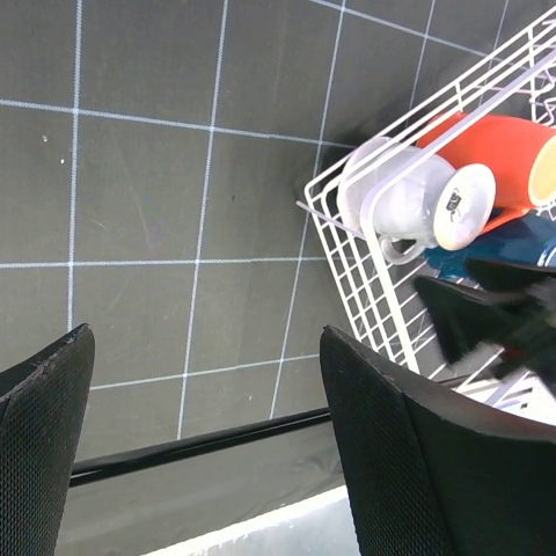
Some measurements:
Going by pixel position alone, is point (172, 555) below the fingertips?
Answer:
Yes.
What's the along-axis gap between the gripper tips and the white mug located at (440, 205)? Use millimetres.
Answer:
167
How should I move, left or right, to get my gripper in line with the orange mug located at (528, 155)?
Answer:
right
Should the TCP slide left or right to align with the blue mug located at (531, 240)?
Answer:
right
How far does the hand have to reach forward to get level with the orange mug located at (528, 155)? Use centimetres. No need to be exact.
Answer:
21
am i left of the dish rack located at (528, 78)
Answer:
Yes.
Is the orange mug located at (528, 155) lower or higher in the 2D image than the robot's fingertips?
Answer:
Higher.
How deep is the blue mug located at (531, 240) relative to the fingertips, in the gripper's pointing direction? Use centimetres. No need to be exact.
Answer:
19
